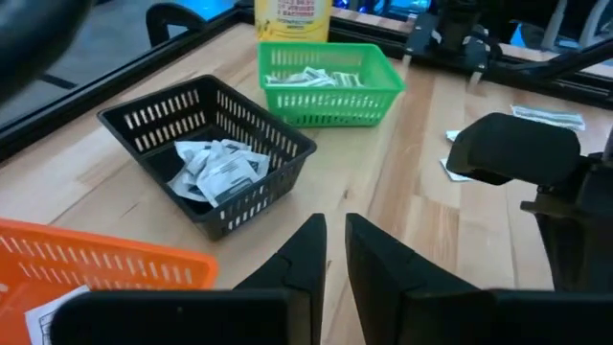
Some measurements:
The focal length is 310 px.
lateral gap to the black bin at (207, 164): Left by 9.6 centimetres.
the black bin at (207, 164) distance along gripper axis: 15.3 centimetres.
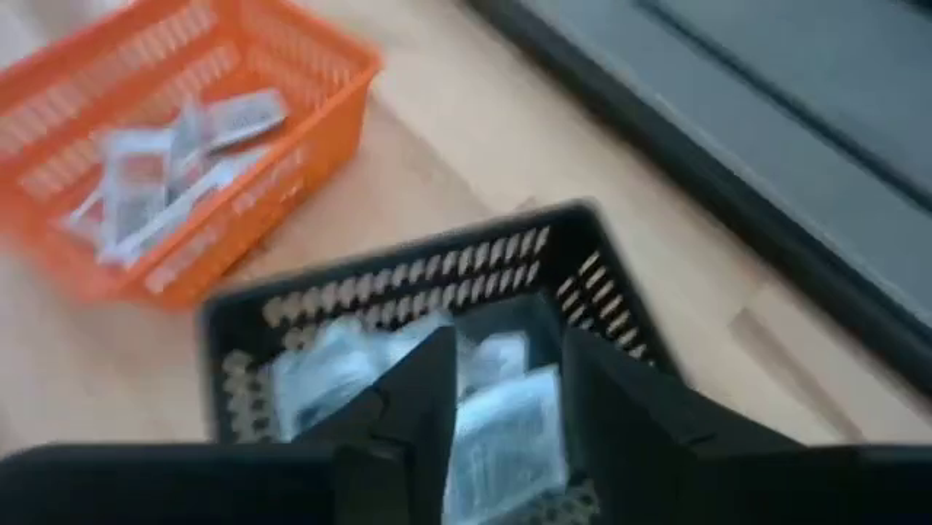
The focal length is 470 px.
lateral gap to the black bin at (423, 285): Left by 3.0 centimetres.
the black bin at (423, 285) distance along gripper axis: 8.8 centimetres.
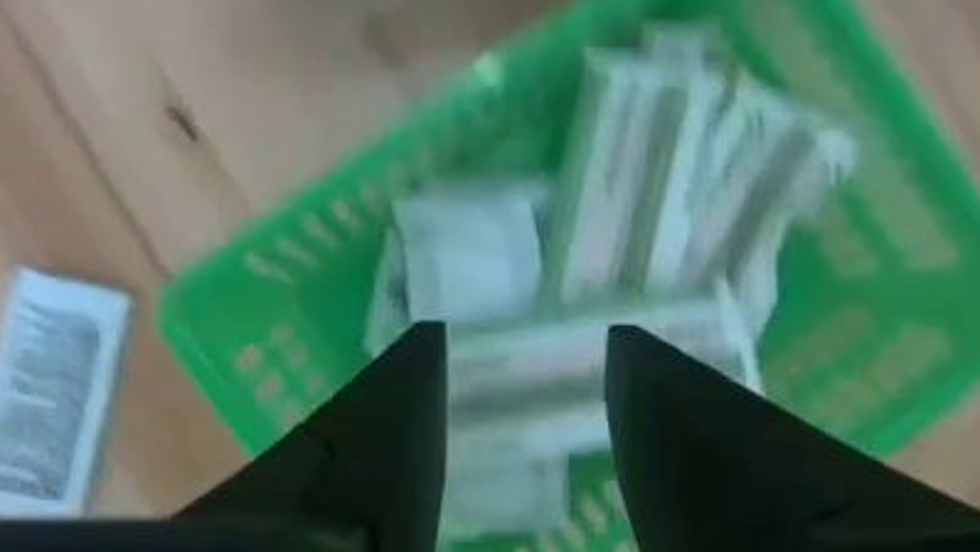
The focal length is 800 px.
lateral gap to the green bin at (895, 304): Right by 9.9 centimetres.
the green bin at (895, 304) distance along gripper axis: 8.3 centimetres.
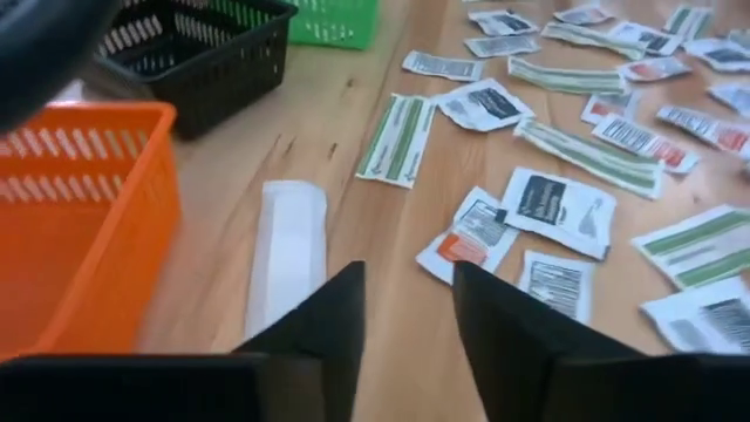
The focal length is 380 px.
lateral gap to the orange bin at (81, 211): Left by 16.5 centimetres.
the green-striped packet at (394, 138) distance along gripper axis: 15.2 centimetres.
